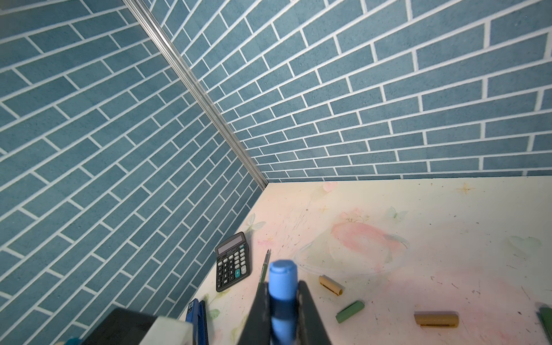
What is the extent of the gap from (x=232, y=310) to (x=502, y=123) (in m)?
0.702

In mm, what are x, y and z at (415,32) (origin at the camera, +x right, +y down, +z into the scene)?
(230, -239, 333)

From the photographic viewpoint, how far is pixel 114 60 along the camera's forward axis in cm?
53.7

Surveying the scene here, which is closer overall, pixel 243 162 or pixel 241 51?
pixel 241 51

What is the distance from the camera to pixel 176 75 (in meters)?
0.657

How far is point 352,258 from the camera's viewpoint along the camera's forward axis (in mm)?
452

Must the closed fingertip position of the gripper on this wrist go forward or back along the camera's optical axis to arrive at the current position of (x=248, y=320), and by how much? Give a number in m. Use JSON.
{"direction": "back", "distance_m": 0.025}

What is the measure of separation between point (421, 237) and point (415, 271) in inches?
2.89

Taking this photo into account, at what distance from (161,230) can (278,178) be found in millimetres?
467

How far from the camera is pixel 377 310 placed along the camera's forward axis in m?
0.360

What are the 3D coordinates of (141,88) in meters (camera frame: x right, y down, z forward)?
(-0.418, -0.258, 0.583)

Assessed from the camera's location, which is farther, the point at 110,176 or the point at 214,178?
the point at 214,178

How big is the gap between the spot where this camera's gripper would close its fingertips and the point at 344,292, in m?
0.383

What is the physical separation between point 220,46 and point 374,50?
40.3cm

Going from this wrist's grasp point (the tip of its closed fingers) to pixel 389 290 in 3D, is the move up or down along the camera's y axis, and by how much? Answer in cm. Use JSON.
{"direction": "down", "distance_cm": 14.6}

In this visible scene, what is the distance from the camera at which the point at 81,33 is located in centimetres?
49.2

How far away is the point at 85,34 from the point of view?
1.632 ft

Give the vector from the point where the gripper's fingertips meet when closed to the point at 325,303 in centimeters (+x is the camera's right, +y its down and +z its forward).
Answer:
(9.6, 19.4, 32.0)

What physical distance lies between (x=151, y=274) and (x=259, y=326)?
2.250 feet

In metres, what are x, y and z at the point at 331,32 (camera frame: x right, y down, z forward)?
(0.103, -0.281, 0.392)

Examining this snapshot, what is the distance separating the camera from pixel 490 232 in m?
0.355

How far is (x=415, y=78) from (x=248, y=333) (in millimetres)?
476

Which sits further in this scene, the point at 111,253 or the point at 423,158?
the point at 111,253

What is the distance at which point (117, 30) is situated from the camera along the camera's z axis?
545 millimetres

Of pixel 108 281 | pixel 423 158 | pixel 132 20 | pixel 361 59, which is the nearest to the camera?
pixel 361 59

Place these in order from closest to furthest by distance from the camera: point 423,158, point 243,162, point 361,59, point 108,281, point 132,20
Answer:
point 361,59 → point 423,158 → point 108,281 → point 132,20 → point 243,162

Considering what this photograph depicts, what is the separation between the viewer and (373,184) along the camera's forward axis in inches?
22.41
